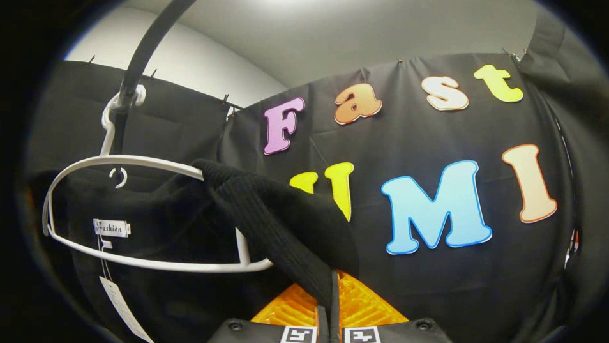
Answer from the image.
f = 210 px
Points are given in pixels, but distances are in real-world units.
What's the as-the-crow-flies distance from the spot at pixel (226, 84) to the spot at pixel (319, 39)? I get 3.9 ft.
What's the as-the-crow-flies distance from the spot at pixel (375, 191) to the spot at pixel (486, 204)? I get 1.2 ft.
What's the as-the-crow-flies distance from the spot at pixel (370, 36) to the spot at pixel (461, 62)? I get 5.3 ft.
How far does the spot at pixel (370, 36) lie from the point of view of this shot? Depth: 5.8 ft.
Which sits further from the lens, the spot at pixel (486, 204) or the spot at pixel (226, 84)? I'd go with the spot at pixel (226, 84).
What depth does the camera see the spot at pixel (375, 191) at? Close to 2.2 ft.
